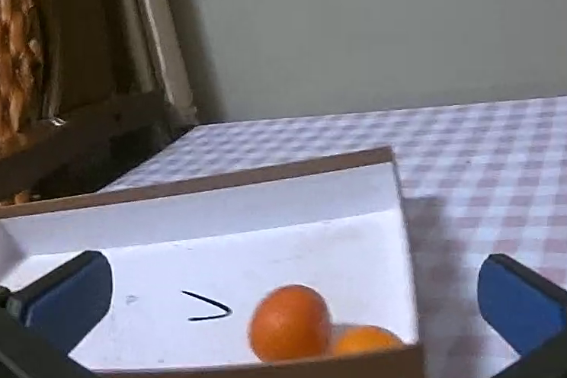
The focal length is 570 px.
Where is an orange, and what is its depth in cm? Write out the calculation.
Location: (291, 323)
Edges: (248, 328), (329, 317)
Span in pixels = sqrt((329 - 248)^2 + (328 - 317)^2) = 82 px
Actual span ≈ 3.4 cm
Depth = focal length * actual span / span in pixels = 570 * 3.4 / 82 = 23.6 cm
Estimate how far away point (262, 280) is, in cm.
31.8
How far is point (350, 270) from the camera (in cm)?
30.7
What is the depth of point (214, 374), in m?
0.179
